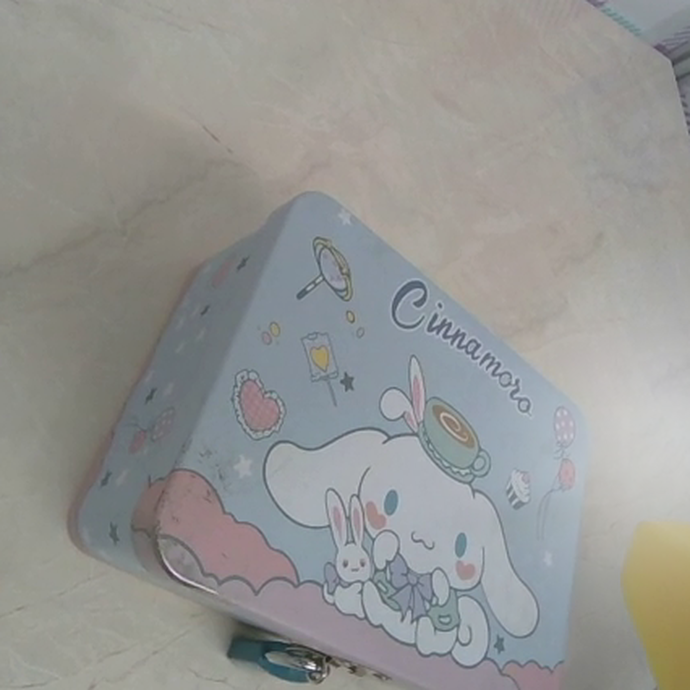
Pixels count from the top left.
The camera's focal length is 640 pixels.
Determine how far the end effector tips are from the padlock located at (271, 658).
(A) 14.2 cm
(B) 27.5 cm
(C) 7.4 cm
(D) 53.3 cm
A
